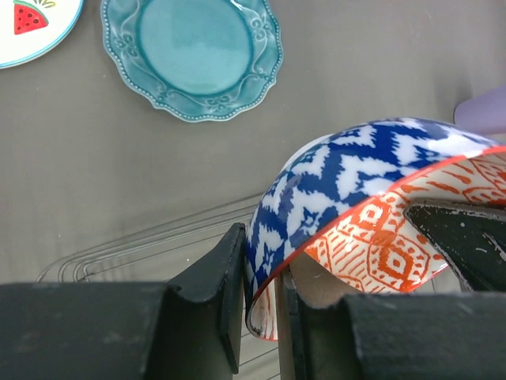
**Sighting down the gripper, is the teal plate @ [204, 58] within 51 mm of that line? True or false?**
False.

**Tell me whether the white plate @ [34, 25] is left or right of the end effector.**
Left.

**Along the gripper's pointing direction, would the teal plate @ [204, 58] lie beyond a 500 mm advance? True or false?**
False.

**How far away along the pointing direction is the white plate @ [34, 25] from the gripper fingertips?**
Approximately 241 mm.

